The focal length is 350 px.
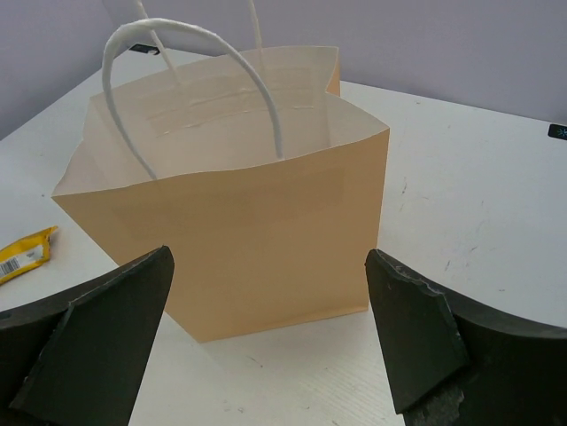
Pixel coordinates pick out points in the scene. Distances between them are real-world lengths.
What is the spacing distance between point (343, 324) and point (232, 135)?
9.82 inches

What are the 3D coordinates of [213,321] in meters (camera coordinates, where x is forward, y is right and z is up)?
(0.374, -0.075, -0.111)

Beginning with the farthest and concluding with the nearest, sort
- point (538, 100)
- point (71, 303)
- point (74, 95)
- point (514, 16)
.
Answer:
point (74, 95), point (538, 100), point (514, 16), point (71, 303)

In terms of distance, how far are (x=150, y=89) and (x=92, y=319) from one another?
25.9cm

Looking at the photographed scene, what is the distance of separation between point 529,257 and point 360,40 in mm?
459

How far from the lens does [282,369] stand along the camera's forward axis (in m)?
0.387

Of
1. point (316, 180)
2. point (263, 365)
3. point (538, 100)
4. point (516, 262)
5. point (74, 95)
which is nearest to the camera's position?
point (316, 180)

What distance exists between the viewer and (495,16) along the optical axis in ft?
1.640

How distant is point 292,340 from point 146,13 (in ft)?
2.818

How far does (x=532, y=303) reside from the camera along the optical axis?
0.393m

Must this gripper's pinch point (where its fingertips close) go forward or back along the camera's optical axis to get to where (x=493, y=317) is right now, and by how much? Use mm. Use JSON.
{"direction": "back", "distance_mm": 71}

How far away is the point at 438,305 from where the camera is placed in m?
0.086

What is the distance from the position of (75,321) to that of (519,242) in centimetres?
50.2

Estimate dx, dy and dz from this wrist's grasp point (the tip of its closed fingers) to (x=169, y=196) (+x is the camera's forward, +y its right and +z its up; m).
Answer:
(0.072, -0.067, 0.030)

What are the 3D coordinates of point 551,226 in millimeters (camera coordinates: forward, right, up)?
(447, 349, -11)

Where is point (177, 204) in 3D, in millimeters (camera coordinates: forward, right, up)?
(229, -70, 9)

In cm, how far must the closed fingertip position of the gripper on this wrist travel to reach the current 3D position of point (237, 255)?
13.9

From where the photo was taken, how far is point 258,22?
2.347 feet

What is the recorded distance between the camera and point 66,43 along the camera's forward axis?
2.754 feet

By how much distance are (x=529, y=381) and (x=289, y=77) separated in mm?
301

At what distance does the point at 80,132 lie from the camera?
72.7cm

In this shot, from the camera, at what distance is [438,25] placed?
1.794ft

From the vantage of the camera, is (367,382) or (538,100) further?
(538,100)

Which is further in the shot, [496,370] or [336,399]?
[336,399]

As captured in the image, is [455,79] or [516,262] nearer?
[516,262]

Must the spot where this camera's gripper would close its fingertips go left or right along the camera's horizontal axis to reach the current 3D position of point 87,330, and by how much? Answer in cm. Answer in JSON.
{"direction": "left", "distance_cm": 4.3}

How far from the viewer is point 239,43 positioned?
2.571 ft
